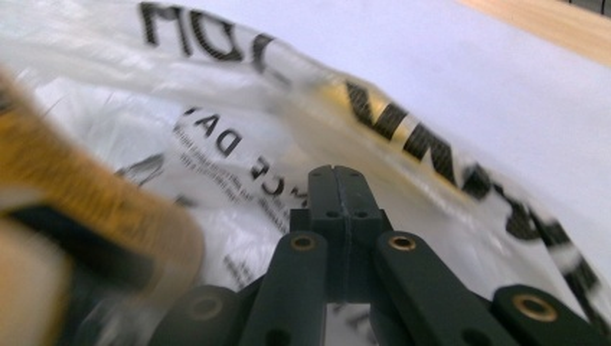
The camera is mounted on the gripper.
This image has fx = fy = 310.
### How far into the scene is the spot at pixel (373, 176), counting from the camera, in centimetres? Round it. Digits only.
16

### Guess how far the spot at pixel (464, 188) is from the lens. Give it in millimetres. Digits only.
144

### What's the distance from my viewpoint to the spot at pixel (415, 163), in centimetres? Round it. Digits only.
15

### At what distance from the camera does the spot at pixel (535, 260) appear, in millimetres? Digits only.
125

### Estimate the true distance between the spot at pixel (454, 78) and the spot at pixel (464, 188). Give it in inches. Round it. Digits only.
3

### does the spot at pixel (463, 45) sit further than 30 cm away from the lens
no

